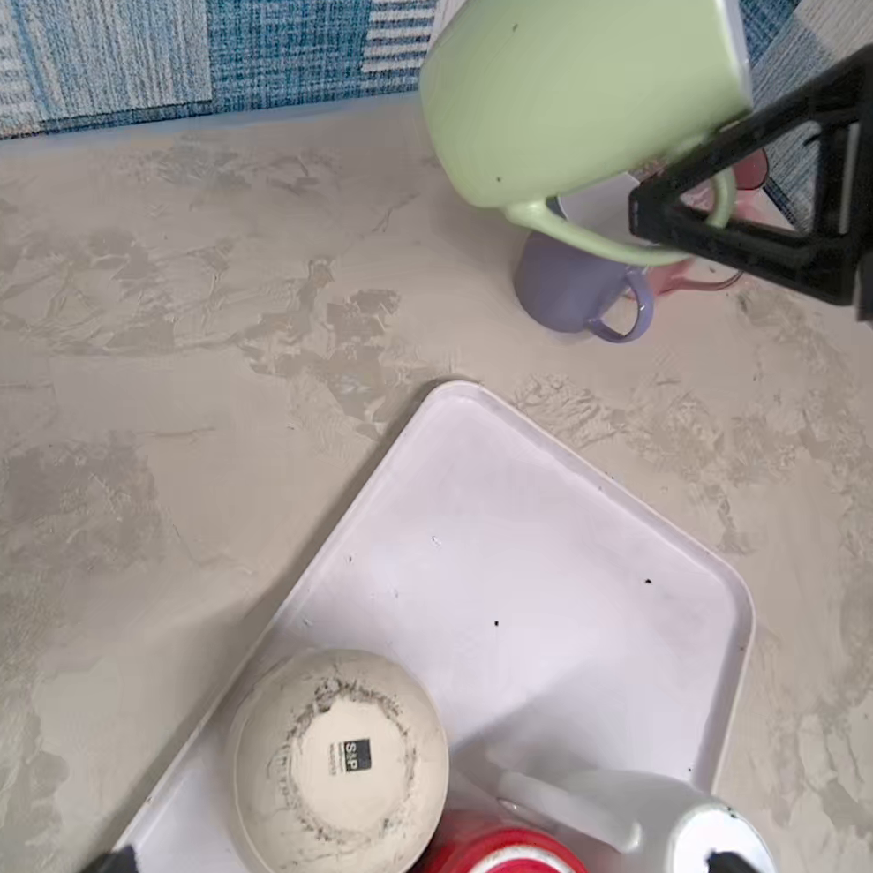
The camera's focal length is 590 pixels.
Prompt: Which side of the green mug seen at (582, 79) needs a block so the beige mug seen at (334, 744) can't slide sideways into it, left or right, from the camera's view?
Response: left

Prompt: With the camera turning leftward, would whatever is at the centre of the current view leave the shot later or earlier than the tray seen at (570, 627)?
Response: later

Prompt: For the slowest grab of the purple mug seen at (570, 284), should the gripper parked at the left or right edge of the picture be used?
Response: left

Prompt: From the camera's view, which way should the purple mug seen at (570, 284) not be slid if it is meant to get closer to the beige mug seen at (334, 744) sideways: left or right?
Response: right

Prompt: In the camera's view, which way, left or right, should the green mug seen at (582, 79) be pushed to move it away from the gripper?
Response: right

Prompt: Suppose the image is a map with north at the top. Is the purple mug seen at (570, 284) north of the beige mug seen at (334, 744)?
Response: yes

